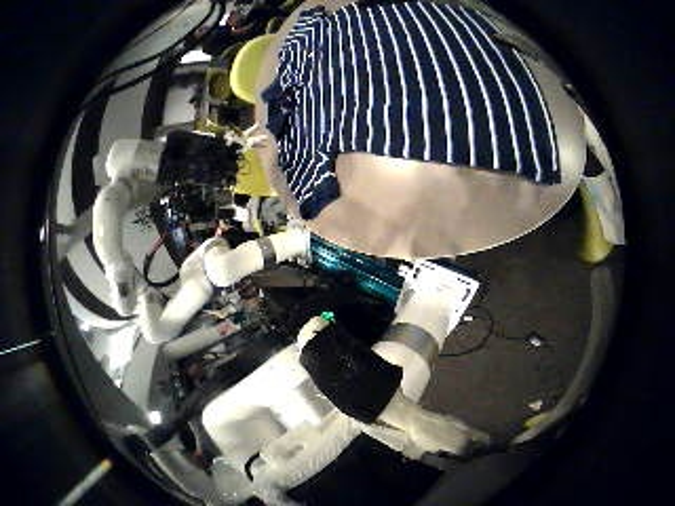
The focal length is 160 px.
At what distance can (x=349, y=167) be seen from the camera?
0.273 m

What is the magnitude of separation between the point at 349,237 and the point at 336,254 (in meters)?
0.149

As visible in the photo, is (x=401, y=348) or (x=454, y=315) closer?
(x=401, y=348)

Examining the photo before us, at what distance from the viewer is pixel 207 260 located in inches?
14.16

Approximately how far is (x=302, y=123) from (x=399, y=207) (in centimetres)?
29.7

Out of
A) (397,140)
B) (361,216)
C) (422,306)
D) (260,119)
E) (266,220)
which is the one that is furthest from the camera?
(266,220)

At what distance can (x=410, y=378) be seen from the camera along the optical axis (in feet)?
0.451

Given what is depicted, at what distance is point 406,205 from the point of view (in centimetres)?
22.3

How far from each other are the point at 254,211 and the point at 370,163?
1.667 meters

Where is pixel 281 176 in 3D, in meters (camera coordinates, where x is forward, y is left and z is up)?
(0.438, 0.151, 0.218)

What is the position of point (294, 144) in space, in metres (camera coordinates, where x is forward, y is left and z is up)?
(0.347, 0.094, 0.262)

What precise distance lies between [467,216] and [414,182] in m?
0.087

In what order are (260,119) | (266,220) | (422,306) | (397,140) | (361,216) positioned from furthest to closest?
(266,220)
(260,119)
(361,216)
(422,306)
(397,140)

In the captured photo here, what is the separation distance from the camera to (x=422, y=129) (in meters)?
0.158

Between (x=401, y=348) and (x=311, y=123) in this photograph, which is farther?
(x=311, y=123)

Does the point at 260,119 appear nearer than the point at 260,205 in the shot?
Yes

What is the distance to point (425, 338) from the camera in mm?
180

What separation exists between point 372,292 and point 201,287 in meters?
0.457

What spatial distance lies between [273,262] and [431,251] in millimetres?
426

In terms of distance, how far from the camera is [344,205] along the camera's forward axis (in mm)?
309

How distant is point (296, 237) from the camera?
52.1cm

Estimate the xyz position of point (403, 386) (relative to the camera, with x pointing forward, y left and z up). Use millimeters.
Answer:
(130, -80, -153)

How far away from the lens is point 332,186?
0.297m
